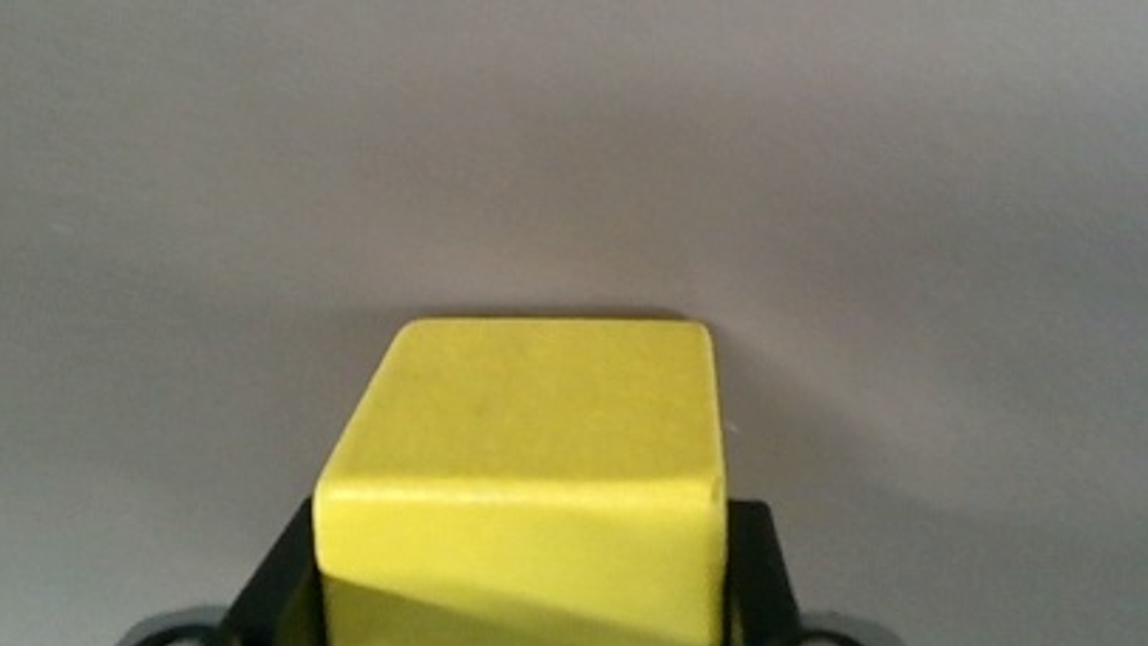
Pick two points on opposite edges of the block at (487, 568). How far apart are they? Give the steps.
Physical span ~ 4.8 cm
Opposite edges: (321, 568), (721, 568)
Span in the image = 721 - 321 = 400 px
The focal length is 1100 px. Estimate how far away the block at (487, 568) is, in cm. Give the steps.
Distance from the camera = focal length * physical span / span in the image = 1100 * 4.8 / 400 = 13.2 cm
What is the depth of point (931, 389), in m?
0.176
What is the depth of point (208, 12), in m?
0.168
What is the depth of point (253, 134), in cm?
17.2
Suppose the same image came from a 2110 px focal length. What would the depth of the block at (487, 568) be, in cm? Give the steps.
Distance from the camera = focal length * physical span / span in the image = 2110 * 4.8 / 400 = 25.3 cm
